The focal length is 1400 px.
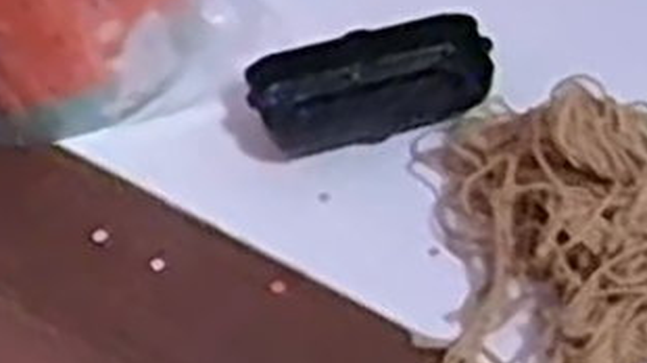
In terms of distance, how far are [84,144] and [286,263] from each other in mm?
116

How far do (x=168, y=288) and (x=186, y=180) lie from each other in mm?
58

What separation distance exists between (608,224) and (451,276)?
0.260 feet

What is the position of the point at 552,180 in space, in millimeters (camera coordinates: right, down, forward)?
(91, 0, 554)

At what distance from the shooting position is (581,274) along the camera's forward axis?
54.9 cm

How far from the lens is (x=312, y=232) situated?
24.25 inches

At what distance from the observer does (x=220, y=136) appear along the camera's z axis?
652 mm

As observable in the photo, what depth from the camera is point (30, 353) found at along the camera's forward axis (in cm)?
59.0

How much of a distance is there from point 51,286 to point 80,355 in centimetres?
3.9

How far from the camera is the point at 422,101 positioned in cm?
65.2

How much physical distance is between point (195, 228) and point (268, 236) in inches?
1.30

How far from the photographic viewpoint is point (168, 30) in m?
0.651

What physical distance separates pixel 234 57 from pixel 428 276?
0.146m

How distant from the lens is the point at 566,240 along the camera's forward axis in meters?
0.547

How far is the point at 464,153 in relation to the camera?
0.611 meters

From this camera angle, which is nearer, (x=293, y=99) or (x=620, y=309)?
(x=620, y=309)

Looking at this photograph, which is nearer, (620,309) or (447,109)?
(620,309)

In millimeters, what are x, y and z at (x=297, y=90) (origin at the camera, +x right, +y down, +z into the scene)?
(-12, -42, 653)

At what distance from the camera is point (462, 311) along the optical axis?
23.06 inches

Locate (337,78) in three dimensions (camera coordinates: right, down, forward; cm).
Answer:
(0.7, -4.8, 65.8)
